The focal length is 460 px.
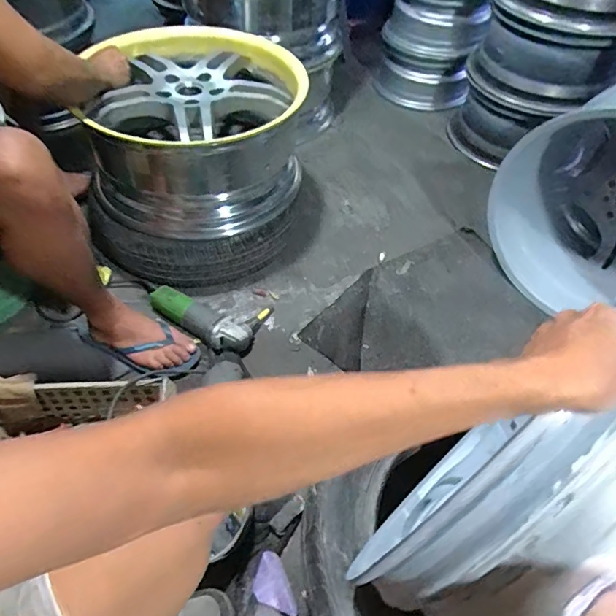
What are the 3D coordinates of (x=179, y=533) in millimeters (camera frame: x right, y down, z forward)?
(-111, 195, 385)

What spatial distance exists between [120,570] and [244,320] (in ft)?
2.251

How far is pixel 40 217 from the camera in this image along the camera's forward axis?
0.625 metres

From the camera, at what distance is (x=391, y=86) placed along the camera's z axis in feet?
5.478

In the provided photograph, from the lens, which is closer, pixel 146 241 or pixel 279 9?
pixel 146 241

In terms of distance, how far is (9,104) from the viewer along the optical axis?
3.315ft

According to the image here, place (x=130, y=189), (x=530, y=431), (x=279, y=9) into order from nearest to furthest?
(x=530, y=431)
(x=130, y=189)
(x=279, y=9)

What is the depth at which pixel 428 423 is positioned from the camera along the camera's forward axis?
0.952 feet

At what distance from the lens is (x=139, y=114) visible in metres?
0.953

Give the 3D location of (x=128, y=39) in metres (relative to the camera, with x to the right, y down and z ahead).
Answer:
(-0.421, -0.628, 1.073)

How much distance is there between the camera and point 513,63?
1323 mm

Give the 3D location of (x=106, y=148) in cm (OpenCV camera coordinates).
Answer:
(-40.0, -31.5, 90.1)

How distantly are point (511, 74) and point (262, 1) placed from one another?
0.721m

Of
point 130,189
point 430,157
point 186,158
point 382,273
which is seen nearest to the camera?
point 186,158

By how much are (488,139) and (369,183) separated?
464mm

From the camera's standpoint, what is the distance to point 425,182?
136.1 cm

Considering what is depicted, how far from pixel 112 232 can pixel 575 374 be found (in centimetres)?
99.8

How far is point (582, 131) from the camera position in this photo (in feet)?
3.037

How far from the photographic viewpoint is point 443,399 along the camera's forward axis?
11.03 inches

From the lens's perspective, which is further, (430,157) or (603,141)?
(430,157)

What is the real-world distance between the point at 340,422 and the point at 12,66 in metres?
0.926

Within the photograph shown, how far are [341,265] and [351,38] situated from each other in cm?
127.1
